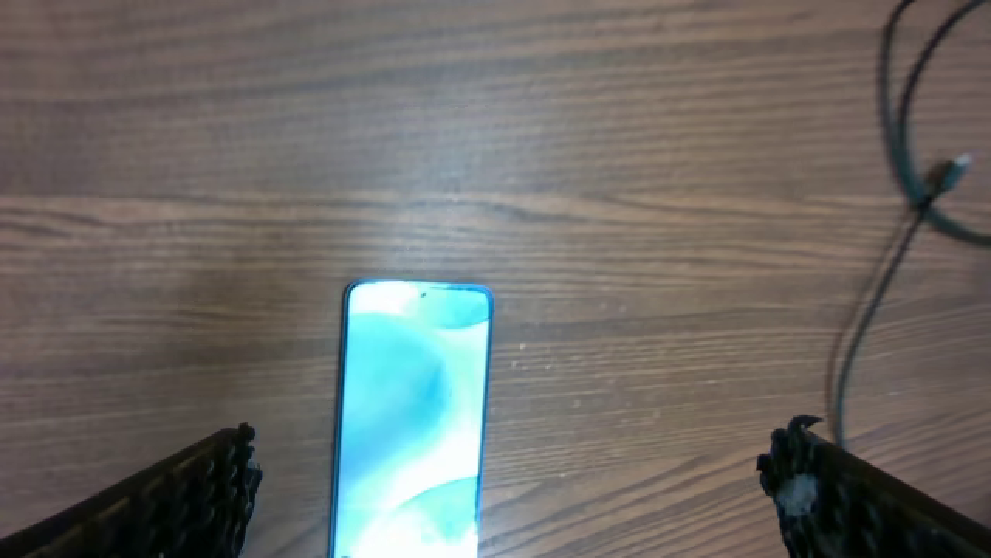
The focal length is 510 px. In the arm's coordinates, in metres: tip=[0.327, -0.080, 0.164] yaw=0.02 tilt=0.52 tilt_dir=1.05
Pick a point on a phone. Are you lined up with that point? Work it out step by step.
Phone: pixel (418, 323)
Spot straight below the gripper: (402, 339)
Error right in the picture ≈ 0.008 m
Error up in the picture ≈ 0.008 m
Picture right, in the arm's axes = (cos(yaw), sin(yaw)) = (cos(0.02), sin(0.02)) = (1.000, 0.020)
Picture up, in the arm's axes = (-sin(yaw), cos(yaw)) = (-0.020, 1.000)
Move = error right × picture right + error up × picture up = 0.008 × (1.000, 0.020) + 0.008 × (-0.020, 1.000) = (0.008, 0.008) m
Goal = tip + move = (0.327, -0.080) + (0.008, 0.008) = (0.335, -0.072) m
Distance to move = √(0.008² + 0.008²) = 0.011 m
Lined up (within 0.02 m)? 0.011 < 0.02, so yes
